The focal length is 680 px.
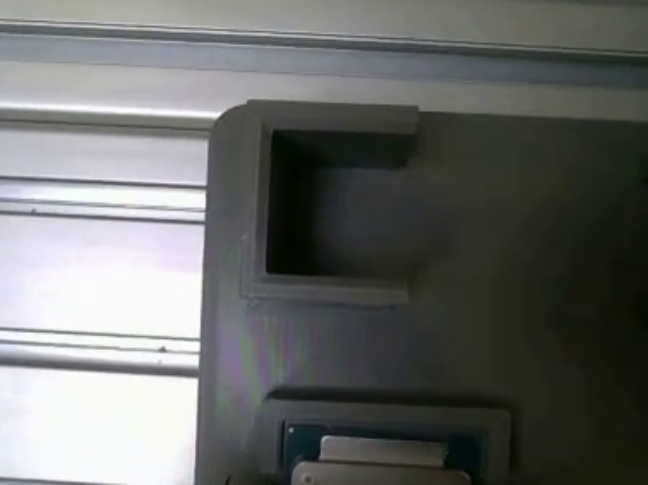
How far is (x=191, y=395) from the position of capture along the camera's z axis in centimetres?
17.3

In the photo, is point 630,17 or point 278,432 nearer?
point 278,432

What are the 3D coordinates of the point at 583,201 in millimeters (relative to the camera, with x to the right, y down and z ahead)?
(64, -10, 168)

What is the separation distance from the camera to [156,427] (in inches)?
6.80

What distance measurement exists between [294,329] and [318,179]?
38 millimetres

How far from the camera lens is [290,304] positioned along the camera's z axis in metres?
0.17

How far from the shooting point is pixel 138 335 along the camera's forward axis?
0.17 meters

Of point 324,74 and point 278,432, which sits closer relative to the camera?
point 278,432

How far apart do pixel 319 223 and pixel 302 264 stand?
0.01 m

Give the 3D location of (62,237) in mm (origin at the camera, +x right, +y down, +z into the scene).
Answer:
(-68, -1, 176)

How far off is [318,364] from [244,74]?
7.6cm

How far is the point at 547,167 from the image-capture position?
170 millimetres

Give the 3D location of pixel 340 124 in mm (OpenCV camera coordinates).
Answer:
(3, -23, 134)

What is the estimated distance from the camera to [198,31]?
0.18m

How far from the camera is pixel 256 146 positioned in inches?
5.22

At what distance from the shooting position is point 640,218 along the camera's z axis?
0.550 ft

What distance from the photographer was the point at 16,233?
0.18 meters

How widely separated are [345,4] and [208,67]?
0.127 ft

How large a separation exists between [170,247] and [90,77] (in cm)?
4.8
